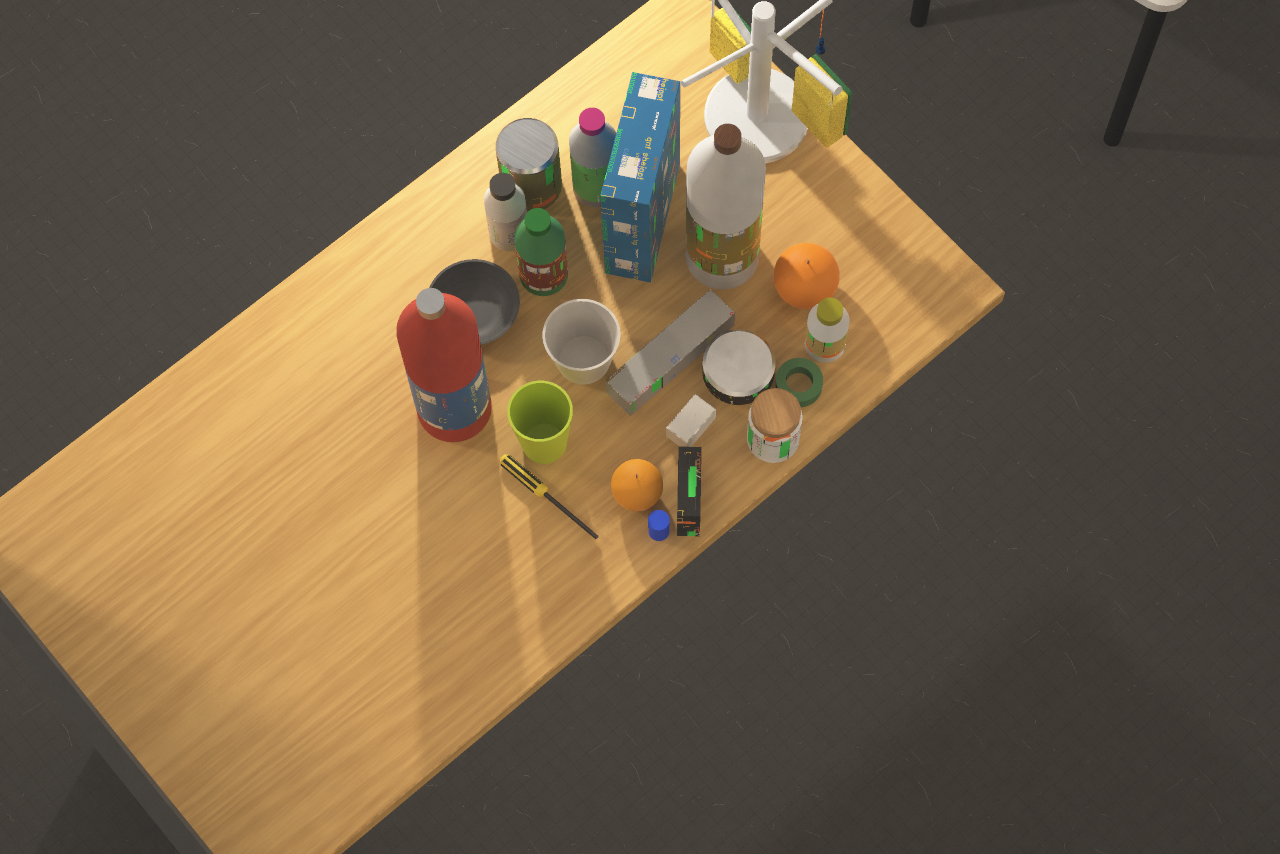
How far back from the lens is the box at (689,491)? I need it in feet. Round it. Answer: 9
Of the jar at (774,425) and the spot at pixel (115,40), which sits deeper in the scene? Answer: spot at pixel (115,40)
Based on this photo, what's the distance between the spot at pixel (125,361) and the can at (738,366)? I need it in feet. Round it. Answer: 5
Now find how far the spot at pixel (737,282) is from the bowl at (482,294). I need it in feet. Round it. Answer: 1
